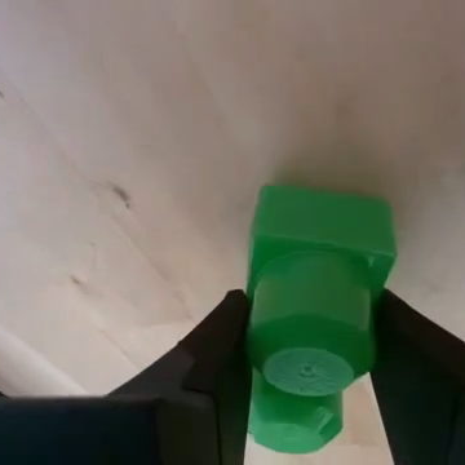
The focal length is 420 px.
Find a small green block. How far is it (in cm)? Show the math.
Pixel: (313, 304)
Endpoints: (249, 315), (374, 329)
Span in the image = sqrt((374 - 249)**2 + (329 - 315)**2) = 126 px
Physical span ~ 2.4 cm
Distance from the camera = focal length * physical span / span in the image = 420 * 2.4 / 126 = 8.0 cm
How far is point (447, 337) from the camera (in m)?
0.074
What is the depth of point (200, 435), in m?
0.050
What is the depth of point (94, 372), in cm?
19.2
